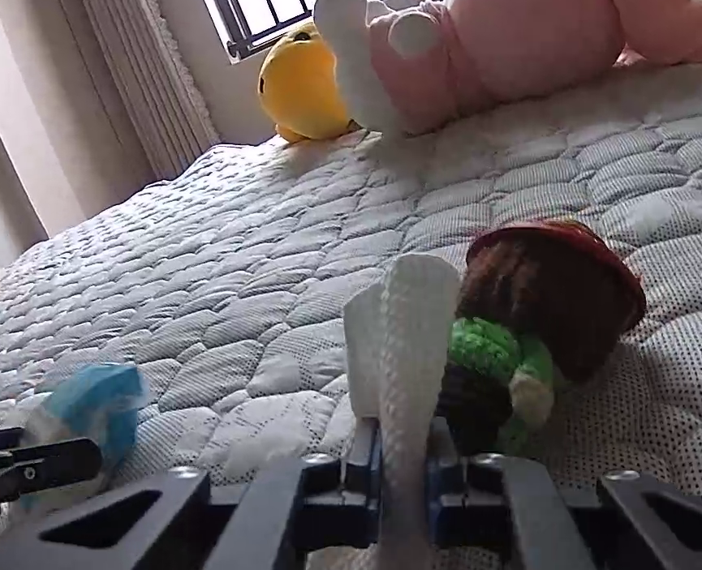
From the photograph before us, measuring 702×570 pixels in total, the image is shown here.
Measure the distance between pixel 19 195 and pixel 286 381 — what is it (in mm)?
1921

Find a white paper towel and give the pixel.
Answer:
(401, 343)

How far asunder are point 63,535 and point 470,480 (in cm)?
6.3

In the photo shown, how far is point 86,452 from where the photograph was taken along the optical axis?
0.242 meters

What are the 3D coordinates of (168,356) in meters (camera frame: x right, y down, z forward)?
(-0.136, 0.053, 0.435)

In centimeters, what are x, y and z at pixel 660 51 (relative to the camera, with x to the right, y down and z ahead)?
(35.9, -27.8, 60.7)

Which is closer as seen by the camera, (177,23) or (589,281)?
(589,281)

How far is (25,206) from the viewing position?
186.9cm

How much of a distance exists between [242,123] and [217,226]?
1.704 m

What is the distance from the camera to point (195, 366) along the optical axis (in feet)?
1.297

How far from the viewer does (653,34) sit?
1.957ft

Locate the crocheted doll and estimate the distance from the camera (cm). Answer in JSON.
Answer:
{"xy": [531, 327], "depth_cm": 19.2}

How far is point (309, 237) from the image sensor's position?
0.549 meters

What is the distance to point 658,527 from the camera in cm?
6.5

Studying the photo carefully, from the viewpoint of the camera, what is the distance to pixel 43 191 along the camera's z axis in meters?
1.917

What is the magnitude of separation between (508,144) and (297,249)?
0.230 m

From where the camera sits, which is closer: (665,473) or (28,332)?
(665,473)

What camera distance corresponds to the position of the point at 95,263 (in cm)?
95.3

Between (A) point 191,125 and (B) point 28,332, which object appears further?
(A) point 191,125
